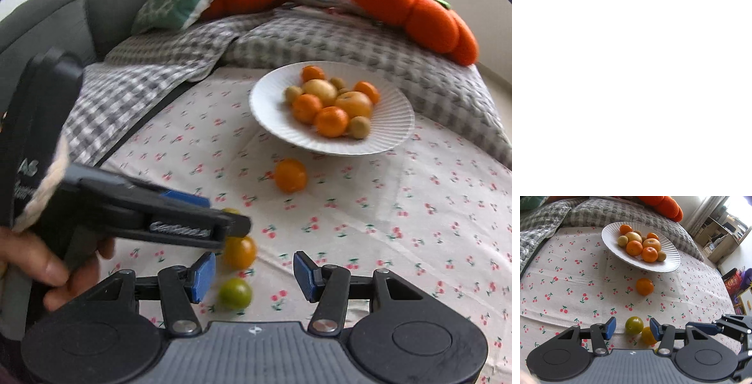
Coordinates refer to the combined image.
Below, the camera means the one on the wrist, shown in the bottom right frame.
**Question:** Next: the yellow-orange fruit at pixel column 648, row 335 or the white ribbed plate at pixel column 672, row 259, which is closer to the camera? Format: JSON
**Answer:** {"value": "yellow-orange fruit"}

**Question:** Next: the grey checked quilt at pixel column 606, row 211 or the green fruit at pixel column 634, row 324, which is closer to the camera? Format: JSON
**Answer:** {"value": "green fruit"}

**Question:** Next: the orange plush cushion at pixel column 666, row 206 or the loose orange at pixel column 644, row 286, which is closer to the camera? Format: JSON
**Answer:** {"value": "loose orange"}

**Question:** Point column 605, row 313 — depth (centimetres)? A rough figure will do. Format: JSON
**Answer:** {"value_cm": 17}

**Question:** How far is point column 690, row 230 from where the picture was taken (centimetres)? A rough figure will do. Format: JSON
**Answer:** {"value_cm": 177}

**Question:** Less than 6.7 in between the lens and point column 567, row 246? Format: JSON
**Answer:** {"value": false}

